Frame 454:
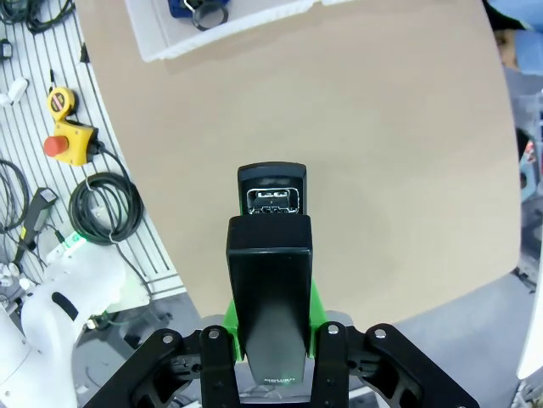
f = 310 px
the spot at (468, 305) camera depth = 59.6 inches
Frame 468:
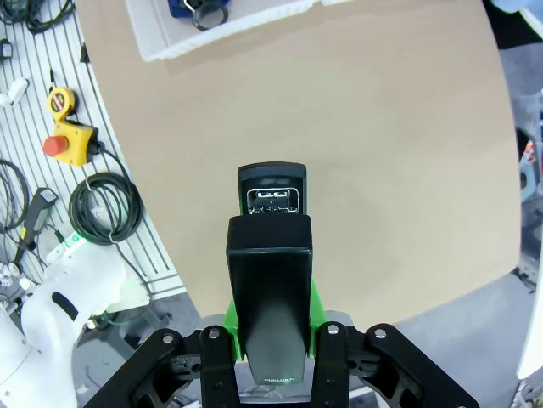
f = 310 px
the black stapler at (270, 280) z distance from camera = 3.8 inches
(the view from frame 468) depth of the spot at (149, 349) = 3.7 inches
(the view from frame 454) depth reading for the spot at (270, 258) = 3.6 inches
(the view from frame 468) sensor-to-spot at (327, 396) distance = 2.8 inches
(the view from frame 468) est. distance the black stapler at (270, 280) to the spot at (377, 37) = 15.0 inches
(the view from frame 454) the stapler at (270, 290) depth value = 3.9 inches
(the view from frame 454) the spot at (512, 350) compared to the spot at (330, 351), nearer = The spot at (330, 351)
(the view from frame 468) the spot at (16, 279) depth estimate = 25.4 inches
